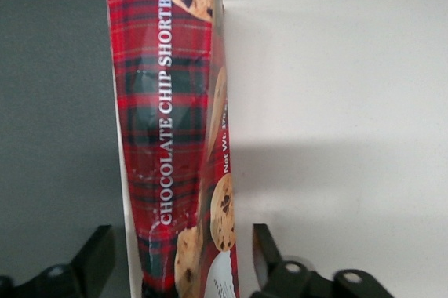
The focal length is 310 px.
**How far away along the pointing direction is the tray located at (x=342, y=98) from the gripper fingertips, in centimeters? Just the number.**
4.3

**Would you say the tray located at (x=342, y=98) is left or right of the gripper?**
right

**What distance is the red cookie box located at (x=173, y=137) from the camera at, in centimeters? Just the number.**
9.0

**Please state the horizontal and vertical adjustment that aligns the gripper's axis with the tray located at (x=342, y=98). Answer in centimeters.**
10.2 right / 6.9 up

